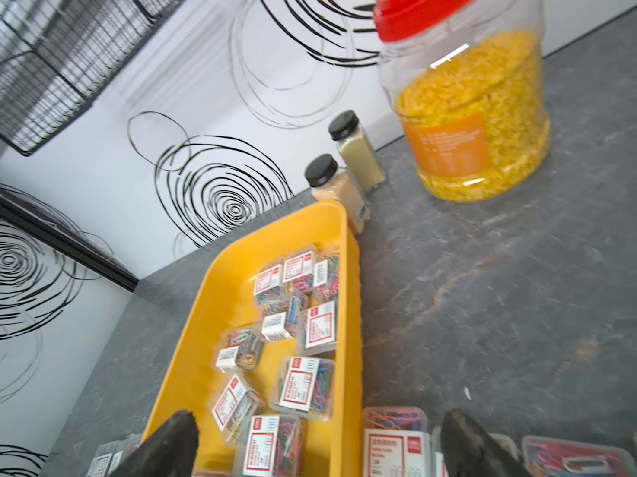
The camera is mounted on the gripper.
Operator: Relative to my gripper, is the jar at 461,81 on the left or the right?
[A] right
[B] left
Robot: A
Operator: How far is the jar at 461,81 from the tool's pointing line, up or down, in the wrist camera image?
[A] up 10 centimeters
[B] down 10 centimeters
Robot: A
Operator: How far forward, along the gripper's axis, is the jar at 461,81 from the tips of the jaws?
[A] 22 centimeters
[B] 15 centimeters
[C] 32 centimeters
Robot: A
